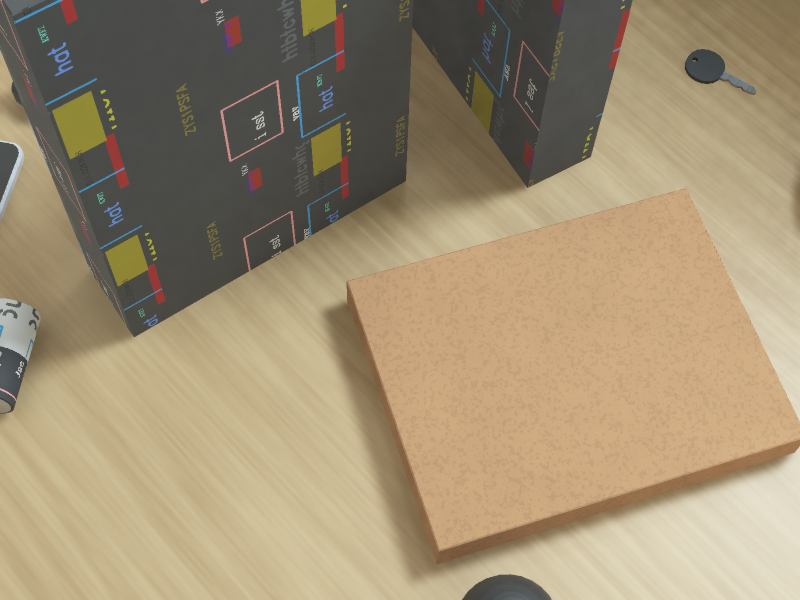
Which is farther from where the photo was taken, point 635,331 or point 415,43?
point 415,43

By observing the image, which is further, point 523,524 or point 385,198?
point 385,198

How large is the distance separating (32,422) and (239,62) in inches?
10.64

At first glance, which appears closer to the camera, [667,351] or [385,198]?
[667,351]

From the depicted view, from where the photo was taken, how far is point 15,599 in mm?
738

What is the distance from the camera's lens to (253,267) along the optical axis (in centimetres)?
83.3

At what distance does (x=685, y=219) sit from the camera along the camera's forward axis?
0.825m

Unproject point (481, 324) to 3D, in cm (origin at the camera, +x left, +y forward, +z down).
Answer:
(-4.9, 79.0, 1.5)

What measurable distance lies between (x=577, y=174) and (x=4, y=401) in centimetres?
38.9

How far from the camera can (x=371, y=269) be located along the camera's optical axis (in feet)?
2.744

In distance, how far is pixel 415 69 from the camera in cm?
90.7

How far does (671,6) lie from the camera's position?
3.071 feet

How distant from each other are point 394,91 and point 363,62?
0.048 meters

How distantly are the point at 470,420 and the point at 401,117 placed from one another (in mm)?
187

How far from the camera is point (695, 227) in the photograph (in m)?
0.823

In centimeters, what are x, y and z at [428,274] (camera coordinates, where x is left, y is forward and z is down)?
(-1.7, 80.4, -1.6)

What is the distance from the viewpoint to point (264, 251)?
0.825 meters
